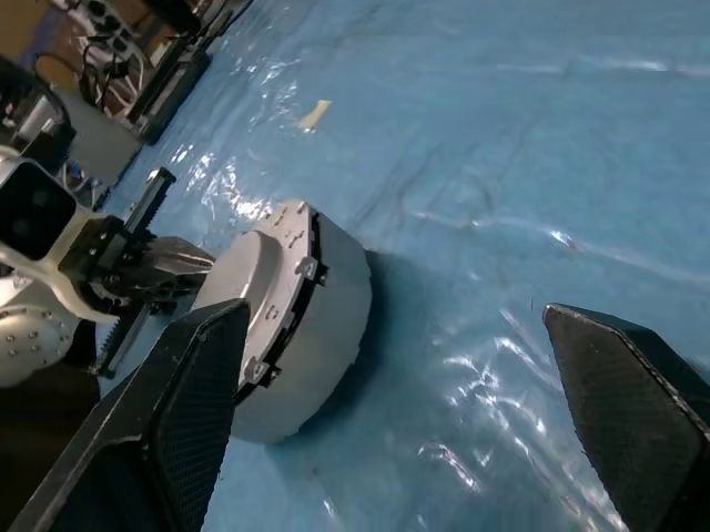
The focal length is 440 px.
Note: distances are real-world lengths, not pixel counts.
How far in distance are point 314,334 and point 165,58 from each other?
79.9 cm

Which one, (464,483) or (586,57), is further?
(586,57)

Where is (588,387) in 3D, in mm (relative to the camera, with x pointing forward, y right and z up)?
(85, 47, -24)

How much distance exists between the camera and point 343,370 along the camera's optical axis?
6.12 inches

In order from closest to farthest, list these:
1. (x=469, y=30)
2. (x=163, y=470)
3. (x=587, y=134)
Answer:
(x=163, y=470), (x=587, y=134), (x=469, y=30)

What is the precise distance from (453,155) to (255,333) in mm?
117

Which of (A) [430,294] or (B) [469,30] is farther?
(B) [469,30]

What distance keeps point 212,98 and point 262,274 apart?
526 millimetres

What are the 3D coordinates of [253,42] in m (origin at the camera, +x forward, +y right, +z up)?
(0.591, -0.128, 0.303)

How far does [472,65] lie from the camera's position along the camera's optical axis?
220 millimetres

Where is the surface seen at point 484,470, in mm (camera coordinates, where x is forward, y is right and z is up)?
(122, 38, -58)

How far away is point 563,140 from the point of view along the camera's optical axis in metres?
0.158

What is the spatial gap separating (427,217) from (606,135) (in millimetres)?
71

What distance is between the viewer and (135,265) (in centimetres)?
23.6

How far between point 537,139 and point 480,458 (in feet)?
0.384

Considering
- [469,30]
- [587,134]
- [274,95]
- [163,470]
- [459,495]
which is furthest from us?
[274,95]

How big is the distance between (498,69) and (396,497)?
0.186 meters

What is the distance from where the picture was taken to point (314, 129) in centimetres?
32.1

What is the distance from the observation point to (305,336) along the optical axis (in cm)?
14.5

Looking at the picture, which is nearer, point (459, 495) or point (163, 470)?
point (163, 470)

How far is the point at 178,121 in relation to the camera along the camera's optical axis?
2.247ft

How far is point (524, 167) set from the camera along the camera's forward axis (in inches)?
6.46

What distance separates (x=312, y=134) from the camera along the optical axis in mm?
318
